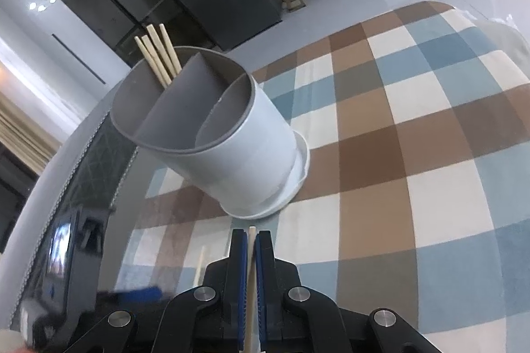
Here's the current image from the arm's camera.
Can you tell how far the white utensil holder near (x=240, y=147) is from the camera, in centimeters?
21.4
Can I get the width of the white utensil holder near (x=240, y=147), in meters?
0.104
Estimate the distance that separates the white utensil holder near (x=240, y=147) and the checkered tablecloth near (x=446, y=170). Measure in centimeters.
17.1
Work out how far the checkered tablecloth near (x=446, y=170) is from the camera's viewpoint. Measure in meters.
0.184
